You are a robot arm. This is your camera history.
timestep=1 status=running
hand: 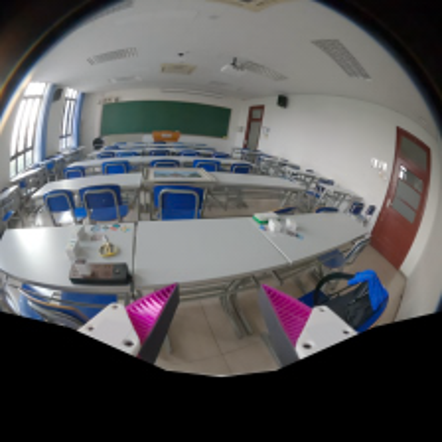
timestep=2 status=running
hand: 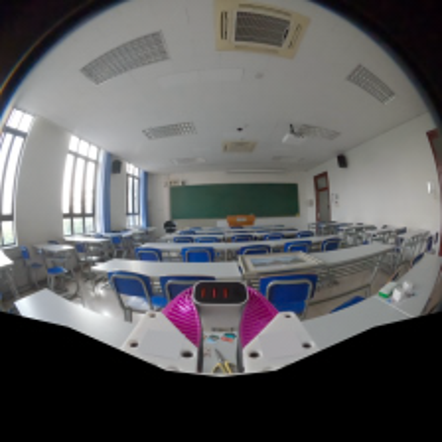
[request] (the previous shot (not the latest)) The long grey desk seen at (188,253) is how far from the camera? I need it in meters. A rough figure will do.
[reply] approximately 0.6 m
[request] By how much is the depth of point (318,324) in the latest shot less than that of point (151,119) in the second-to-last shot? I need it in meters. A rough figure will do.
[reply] 5.2 m
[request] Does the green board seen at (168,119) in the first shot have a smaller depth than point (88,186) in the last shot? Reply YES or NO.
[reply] NO
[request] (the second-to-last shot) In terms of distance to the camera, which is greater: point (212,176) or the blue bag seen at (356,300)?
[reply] point (212,176)
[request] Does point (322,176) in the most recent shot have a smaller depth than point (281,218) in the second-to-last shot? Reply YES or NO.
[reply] NO
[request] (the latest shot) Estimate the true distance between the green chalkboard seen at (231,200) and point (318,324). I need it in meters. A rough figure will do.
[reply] approximately 6.8 m
